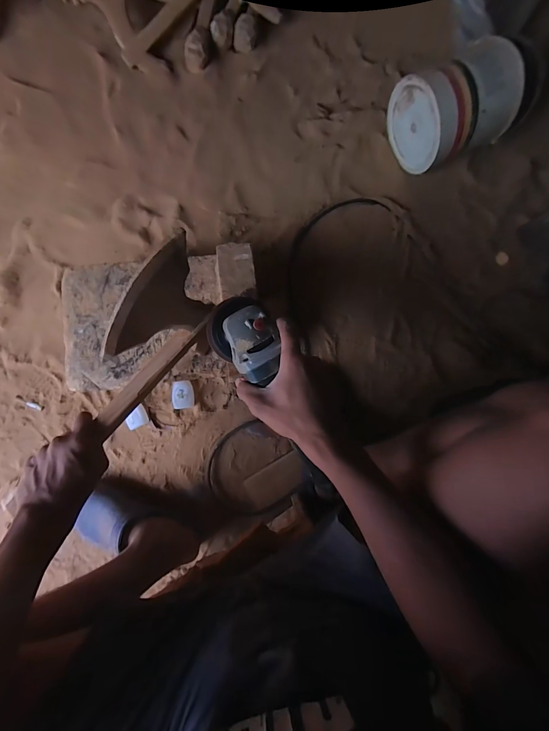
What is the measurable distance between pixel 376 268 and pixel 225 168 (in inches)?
16.05

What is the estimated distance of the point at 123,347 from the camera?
0.348 m

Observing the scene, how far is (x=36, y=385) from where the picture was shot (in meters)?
0.668

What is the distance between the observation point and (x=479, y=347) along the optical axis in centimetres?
72.0

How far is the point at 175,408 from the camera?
67.5 cm

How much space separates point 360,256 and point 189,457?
0.589 metres

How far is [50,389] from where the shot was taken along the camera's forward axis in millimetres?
671

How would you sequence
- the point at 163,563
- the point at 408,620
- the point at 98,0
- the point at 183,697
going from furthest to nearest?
the point at 98,0, the point at 163,563, the point at 183,697, the point at 408,620

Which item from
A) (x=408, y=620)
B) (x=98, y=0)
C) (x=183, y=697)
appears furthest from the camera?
(x=98, y=0)

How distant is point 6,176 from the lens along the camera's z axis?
67.5 cm

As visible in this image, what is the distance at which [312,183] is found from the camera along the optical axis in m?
0.729

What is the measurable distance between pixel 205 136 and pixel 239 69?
0.172 meters

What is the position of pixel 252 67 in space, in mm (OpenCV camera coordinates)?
(-50, -676, 724)

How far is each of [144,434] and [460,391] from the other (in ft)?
2.277

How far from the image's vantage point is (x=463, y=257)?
74.6cm

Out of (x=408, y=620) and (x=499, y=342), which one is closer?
(x=408, y=620)

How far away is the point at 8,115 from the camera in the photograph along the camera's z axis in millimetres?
679

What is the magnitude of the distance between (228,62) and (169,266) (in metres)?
0.703

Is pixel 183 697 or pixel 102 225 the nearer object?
pixel 183 697

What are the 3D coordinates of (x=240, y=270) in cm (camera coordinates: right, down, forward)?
(-5.8, -16.1, 54.3)

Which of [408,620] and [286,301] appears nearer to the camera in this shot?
[408,620]

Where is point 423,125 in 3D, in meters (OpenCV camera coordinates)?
(0.298, -0.480, 0.641)

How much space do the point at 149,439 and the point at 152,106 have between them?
2.394 ft
